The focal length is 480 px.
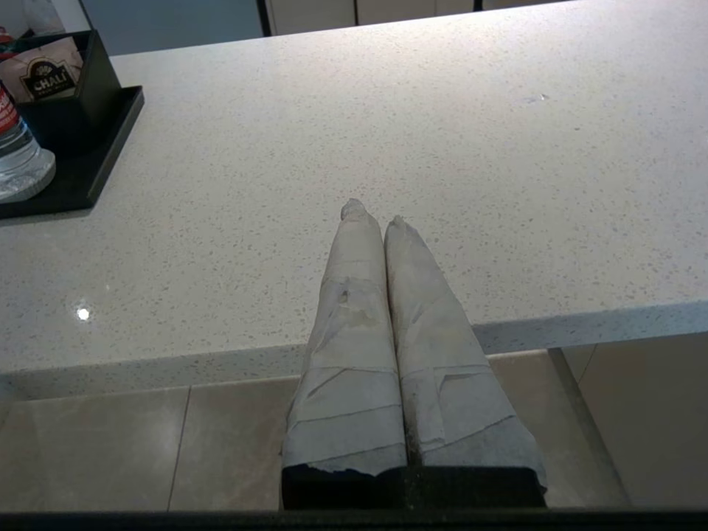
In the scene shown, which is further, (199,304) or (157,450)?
(157,450)

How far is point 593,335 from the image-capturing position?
35.6 cm

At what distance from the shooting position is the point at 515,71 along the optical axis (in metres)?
0.599

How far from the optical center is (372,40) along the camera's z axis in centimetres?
70.1

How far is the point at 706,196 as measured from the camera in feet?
1.347

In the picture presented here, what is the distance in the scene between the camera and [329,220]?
0.422m

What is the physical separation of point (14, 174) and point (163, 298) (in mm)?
244

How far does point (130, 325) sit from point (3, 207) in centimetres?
22.7

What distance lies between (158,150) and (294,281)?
276mm

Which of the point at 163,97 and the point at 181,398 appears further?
the point at 181,398

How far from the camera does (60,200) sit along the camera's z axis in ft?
1.486

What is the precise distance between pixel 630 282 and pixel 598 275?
0.85 inches

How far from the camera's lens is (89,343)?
0.345m

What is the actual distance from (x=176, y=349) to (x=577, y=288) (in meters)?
0.295

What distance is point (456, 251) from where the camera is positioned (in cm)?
38.4

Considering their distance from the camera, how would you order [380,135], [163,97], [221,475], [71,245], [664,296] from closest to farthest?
[664,296] → [71,245] → [380,135] → [163,97] → [221,475]

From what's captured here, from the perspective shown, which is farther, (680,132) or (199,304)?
(680,132)

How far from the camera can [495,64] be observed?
2.023ft

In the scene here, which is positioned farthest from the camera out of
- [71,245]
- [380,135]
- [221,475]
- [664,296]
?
[221,475]

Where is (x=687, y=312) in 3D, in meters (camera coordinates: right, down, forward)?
(0.241, 0.034, 0.345)

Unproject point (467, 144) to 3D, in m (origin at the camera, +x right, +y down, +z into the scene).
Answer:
(0.117, -0.125, 0.492)

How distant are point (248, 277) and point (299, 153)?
0.180 meters

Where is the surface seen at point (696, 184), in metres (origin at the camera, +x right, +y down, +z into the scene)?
(0.303, -0.071, 0.422)
